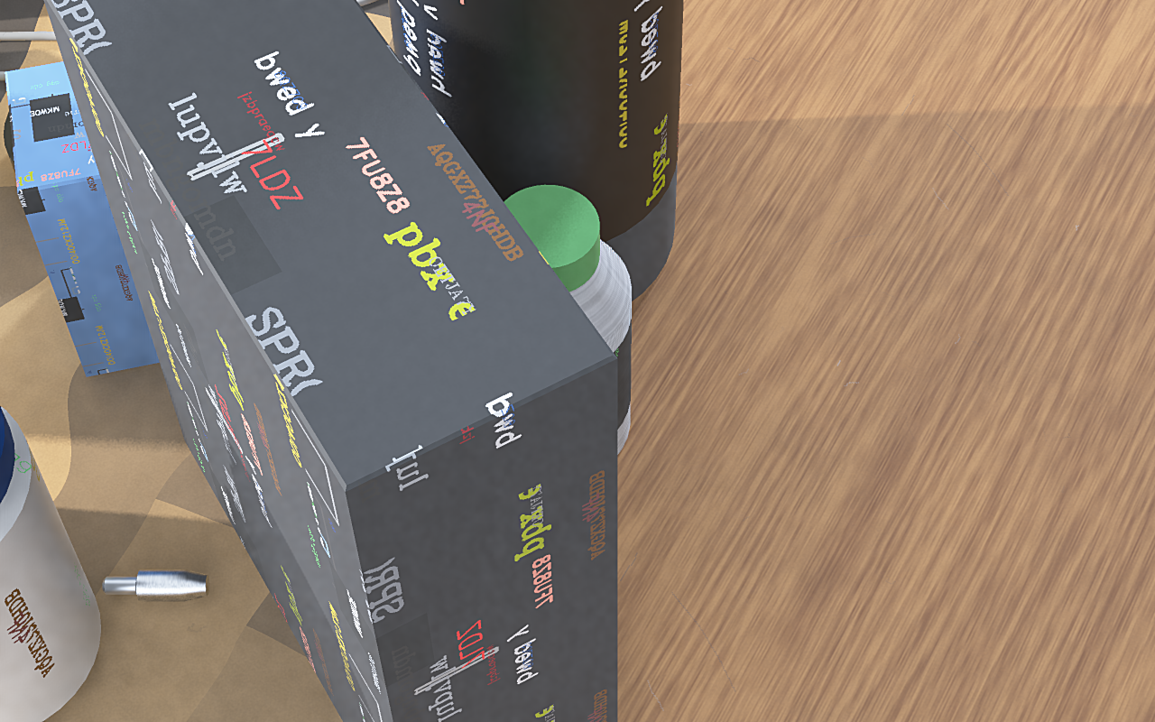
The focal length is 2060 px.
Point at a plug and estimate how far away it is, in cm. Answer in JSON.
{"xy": [160, 585], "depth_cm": 61.7}
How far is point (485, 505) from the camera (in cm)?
44.5
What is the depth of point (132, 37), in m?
0.482
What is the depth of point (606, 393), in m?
0.436
